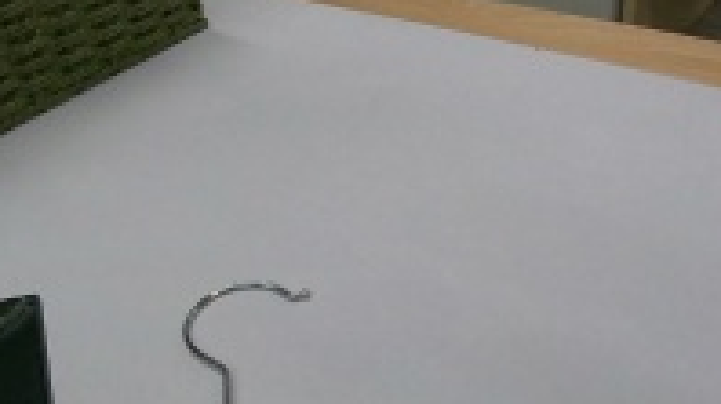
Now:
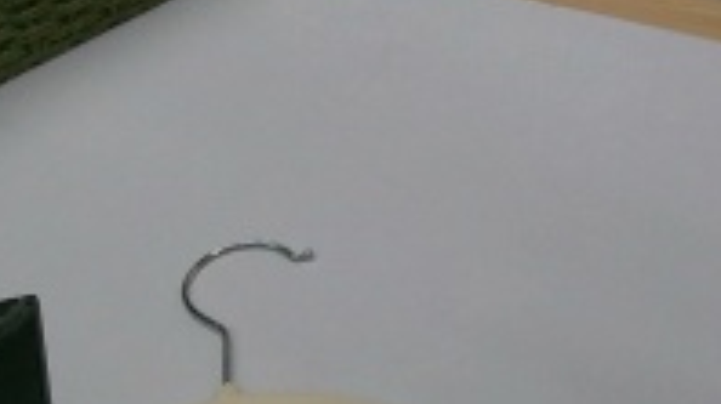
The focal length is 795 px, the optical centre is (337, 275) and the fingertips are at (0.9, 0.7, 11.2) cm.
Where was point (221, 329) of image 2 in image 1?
[222, 368]
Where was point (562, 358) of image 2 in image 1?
[549, 391]
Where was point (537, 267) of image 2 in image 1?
[525, 303]
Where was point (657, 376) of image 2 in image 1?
out of view
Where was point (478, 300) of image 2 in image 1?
[469, 336]
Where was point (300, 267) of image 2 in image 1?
[297, 307]
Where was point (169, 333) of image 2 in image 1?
[171, 372]
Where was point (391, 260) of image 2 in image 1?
[385, 298]
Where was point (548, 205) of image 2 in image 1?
[535, 243]
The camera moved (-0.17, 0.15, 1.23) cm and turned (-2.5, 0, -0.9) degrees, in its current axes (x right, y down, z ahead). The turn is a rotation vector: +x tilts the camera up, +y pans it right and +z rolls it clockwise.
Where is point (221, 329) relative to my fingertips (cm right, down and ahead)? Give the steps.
In image 1: (222, 368)
Lens distortion: small
Corrected for the turn = (222, 368) rotated by (2.5, 0, 0.9) degrees = (221, 331)
Parallax in y = 331 − 329 = 2 px, too small to triangulate
Depth by eye ≈ 28.7 cm
Right of the camera = (x − centre x) × depth ÷ focal length = (221 − 337) × 28.7 ÷ 795 = -4.2 cm
Down from the camera = (y − centre y) × depth ÷ focal length = (329 − 275) × 28.7 ÷ 795 = 1.9 cm
From the fingertips = (right, down, depth) − fingertips = (-4.2, 1.9, 28.7) − (0.9, 0.7, 11.2) = (-5.1, 1.2, 17.5) cm
Is that point where the fingertips would close? no
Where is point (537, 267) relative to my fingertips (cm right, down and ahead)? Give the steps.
In image 1: (525, 303)
Lens distortion: small
Corrected for the turn = (525, 303) rotated by (2.5, 0, 0.9) degrees = (525, 271)
Parallax in x = 525 − 537 = -12 px
Pixels from centre = 525 − 337 = 188 px
Depth = (focal length × move right − pixels from centre × move ahead) ÷ parallax = (795 × (-0.17) − 188 × 1.23) ÷ (-12) = (-135.15 − 231.24) ÷ (-12) = -366.39 ÷ (-12) = 30.5 cm
Right of the camera = (x − centre x) × depth ÷ focal length = (537 − 337) × 30.5 ÷ 795 = 7.7 cm
Down from the camera = (y − centre y) × depth ÷ focal length = (267 − 275) × 30.5 ÷ 795 = -0.3 cm
From the fingertips = (right, down, depth) − fingertips = (7.7, -0.3, 30.5) − (0.9, 0.7, 11.2) = (6.8, -1.0, 19.3) cm
Is that point where the fingertips would close? no
